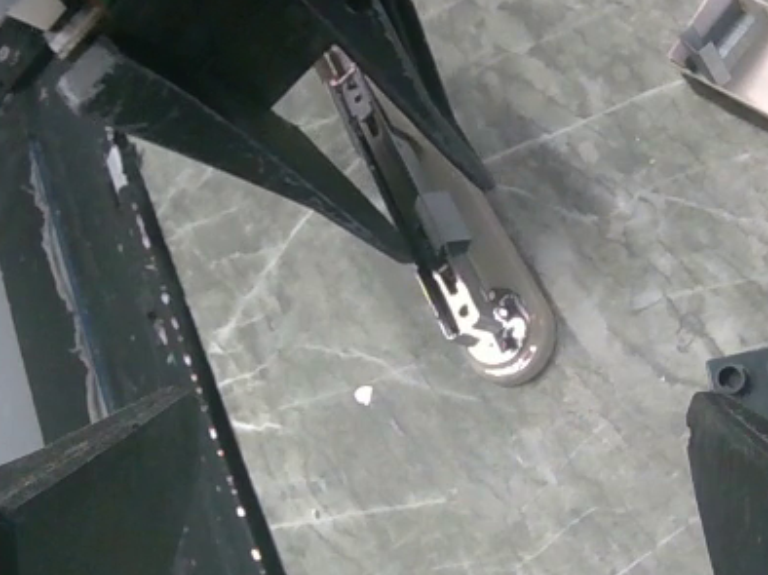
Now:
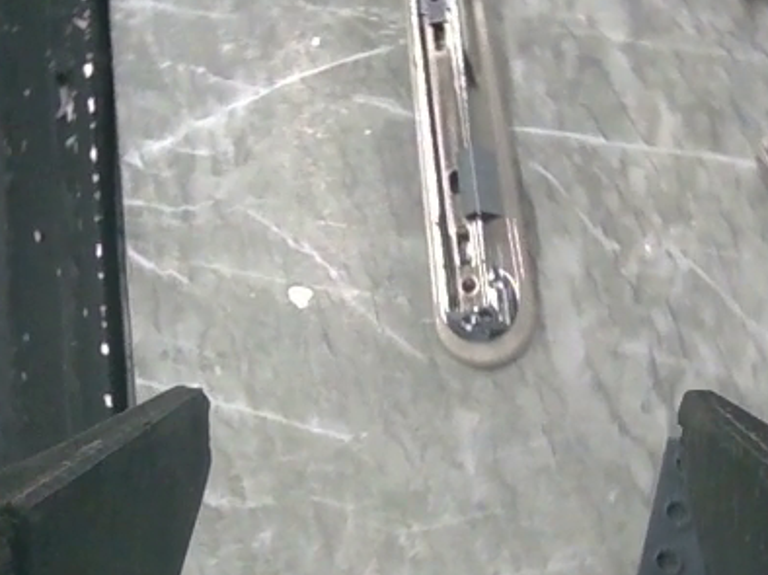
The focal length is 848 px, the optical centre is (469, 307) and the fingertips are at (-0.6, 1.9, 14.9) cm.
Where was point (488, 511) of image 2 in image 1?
[582, 513]
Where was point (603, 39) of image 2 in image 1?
[513, 56]
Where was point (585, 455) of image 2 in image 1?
[646, 419]
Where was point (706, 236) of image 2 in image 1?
[668, 166]
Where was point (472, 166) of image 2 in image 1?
[431, 210]
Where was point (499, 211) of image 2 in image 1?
[474, 238]
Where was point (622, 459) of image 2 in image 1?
[681, 406]
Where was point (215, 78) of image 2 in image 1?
[248, 256]
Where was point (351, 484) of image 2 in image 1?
[460, 541]
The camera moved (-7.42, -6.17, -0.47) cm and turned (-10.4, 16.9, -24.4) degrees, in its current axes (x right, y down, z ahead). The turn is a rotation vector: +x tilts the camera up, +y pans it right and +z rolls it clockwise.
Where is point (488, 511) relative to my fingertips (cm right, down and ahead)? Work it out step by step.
Same point in image 1: (582, 513)
Lens distortion: small
With the camera's turn undone = (582, 513) rotated by (10.4, -16.9, 24.4) degrees = (275, 336)
Parallax in x = 275 - 488 = -213 px
Pixels from centre = 275 - 469 = -194 px
Depth = (focal length × move right - pixels from centre × move ahead) / parallax = (848 × (-7.42) - (-194) × (-0.47)) / (-213) = (-6292.16 - 91.18) / (-213) = -6383.34 / (-213) = 30.0 cm
Right of the camera = (x - centre x) × depth / focal length = (488 - 469) × 30.0 / 848 = 0.7 cm
Down from the camera = (y - centre y) × depth / focal length = (511 - 307) × 30.0 / 848 = 7.2 cm
From the fingertips = (right, down, depth) - fingertips = (0.7, 7.2, 30.0) - (-0.6, 1.9, 14.9) = (1.3, 5.3, 15.1) cm
Is that point where the fingertips would close? no
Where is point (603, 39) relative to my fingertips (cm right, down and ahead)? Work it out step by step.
Same point in image 1: (513, 56)
Lens distortion: small
With the camera's turn undone = (513, 56) rotated by (10.4, -16.9, 24.4) degrees = (405, -132)
Parallax in x = 405 - 603 = -198 px
Pixels from centre = 405 - 469 = -64 px
Depth = (focal length × move right - pixels from centre × move ahead) / parallax = (848 × (-7.42) - (-64) × (-0.47)) / (-198) = (-6292.16 - 30.08) / (-198) = -6322.24 / (-198) = 31.9 cm
Right of the camera = (x - centre x) × depth / focal length = (603 - 469) × 31.9 / 848 = 5.0 cm
Down from the camera = (y - centre y) × depth / focal length = (39 - 307) × 31.9 / 848 = -10.1 cm
From the fingertips = (right, down, depth) - fingertips = (5.0, -10.1, 31.9) - (-0.6, 1.9, 14.9) = (5.6, -12.0, 17.0) cm
Is that point where the fingertips would close? no
